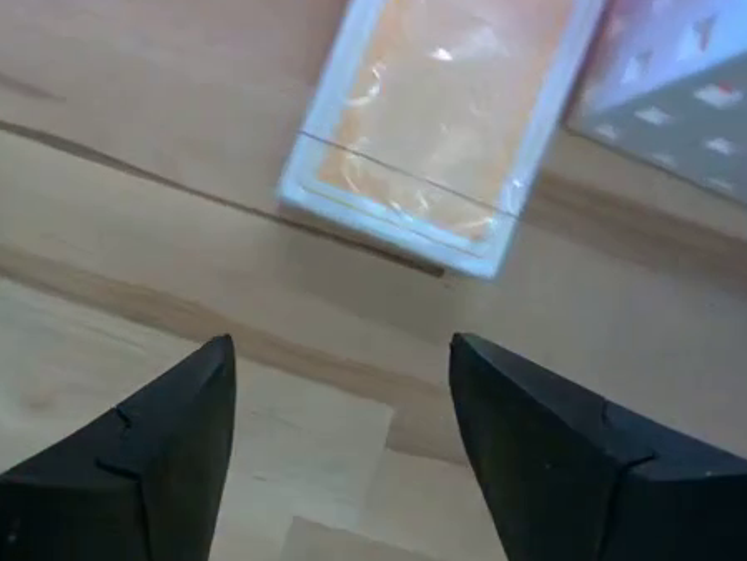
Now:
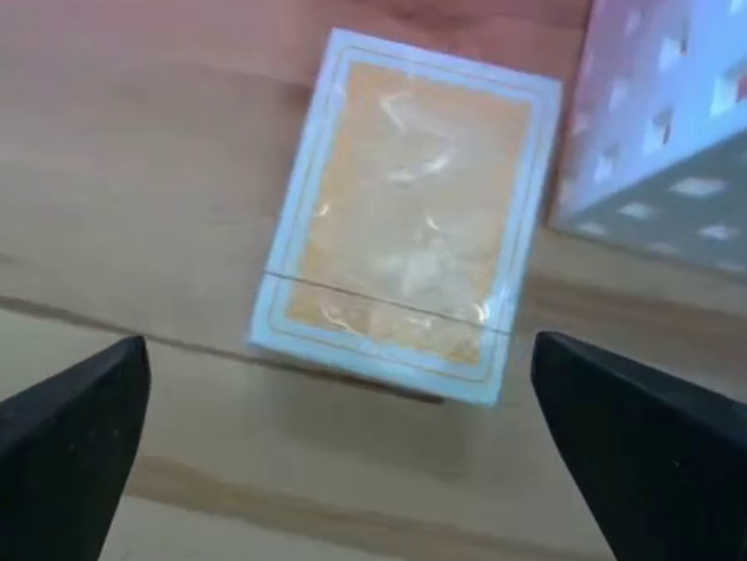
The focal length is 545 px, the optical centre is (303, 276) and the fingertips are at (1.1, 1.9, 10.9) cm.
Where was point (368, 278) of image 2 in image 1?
[395, 150]
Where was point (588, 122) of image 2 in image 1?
[626, 24]
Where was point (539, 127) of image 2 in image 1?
[579, 24]
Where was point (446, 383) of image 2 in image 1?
[453, 255]
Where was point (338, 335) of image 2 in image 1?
[361, 200]
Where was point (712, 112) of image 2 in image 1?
out of view
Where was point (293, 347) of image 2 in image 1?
[320, 205]
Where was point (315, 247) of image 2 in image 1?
[351, 115]
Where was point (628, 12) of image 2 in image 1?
out of view
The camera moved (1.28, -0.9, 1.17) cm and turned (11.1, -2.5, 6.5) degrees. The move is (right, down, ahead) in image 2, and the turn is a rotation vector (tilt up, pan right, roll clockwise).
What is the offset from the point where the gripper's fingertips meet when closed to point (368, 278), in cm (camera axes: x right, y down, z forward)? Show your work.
In image 1: (395, 150)
Lens distortion: small
With the camera's turn undone = (395, 150) rotated by (-11.1, 2.5, -6.5) degrees = (408, 246)
Disparity in x = 408 - 368 = 40 px
Pixels from centre = 408 - 303 = 105 px
Depth = (focal length * move right - pixels from centre * move ahead) / disparity = (545 * 1.28 - 105 * 1.17) / 40 = (697.6 - 122.85) / 40 = 574.75 / 40 = 14.4 cm
Right of the camera = (x - centre x) * depth / focal length = (368 - 303) * 14.4 / 545 = 1.7 cm
Down from the camera = (y - centre y) * depth / focal length = (278 - 276) * 14.4 / 545 = 0.1 cm
Offset = (right, down, depth) - fingertips = (1.7, 0.1, 14.4) - (1.1, 1.9, 10.9) = (0.6, -1.8, 3.5) cm
Would closing now pinch that exact spot? no
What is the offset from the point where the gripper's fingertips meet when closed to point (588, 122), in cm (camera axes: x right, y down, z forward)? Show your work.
In image 1: (626, 24)
Lens distortion: small, but there's too little parallax to triangulate reliably
Depth by eye: about 14.8 cm
Right of the camera = (x - centre x) * depth / focal length = (588 - 303) * 14.8 / 545 = 7.7 cm
Down from the camera = (y - centre y) * depth / focal length = (122 - 276) * 14.8 / 545 = -4.2 cm
Offset = (right, down, depth) - fingertips = (7.7, -4.2, 14.8) - (1.1, 1.9, 10.9) = (6.6, -6.1, 3.9) cm
Would closing now pinch that exact spot? no
